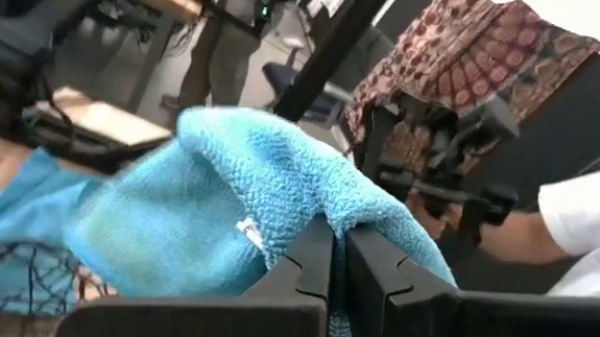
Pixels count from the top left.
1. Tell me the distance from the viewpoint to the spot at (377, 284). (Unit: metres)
Around 0.06 metres.
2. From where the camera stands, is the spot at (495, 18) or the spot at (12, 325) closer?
The spot at (12, 325) is closest.
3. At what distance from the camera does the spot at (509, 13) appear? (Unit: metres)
It's 2.28 metres away.
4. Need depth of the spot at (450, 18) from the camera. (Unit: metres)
It's roughly 2.82 metres from the lens.
